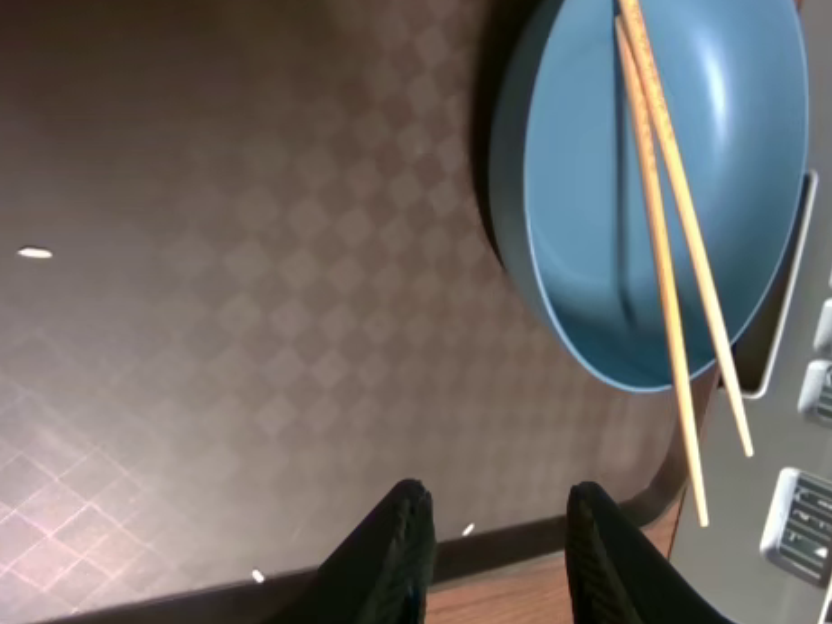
Seen from the wrist camera, the blue plate located at (569, 217) is offset from the fingertips by 3.5 centimeters right.
For alignment with the brown tray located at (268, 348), the direction of travel is left.
Looking down the gripper's axis, the fingertips are behind the blue plate located at (569, 217) by 19.5 centimeters.
To be level with the brown tray, the gripper must still advance 10.3 centimeters.
